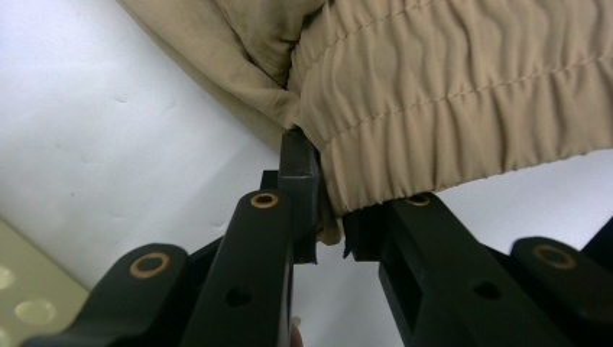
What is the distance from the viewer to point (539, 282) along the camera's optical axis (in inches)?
2.20

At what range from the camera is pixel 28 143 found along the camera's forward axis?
110 mm

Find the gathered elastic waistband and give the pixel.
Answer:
(450,109)

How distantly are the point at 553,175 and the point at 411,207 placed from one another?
8.6 centimetres

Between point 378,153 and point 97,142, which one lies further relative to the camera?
point 97,142

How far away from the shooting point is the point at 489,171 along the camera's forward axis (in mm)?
74

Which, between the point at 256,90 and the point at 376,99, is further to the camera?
the point at 256,90

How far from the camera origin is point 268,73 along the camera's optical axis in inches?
4.10

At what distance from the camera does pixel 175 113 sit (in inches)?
4.40

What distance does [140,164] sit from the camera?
0.113 metres

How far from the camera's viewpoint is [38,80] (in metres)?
0.108

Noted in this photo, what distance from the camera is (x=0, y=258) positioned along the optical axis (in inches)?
3.75

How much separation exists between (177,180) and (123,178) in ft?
0.062

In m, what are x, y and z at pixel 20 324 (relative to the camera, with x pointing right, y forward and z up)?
(-0.077, 0.085, -0.041)

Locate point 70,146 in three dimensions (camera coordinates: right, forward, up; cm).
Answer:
(-8.4, 11.1, 1.0)

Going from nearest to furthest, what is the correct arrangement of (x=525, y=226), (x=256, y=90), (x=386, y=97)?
(x=386, y=97) → (x=256, y=90) → (x=525, y=226)

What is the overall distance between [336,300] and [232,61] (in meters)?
0.093

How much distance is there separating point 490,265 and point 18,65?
0.501 ft
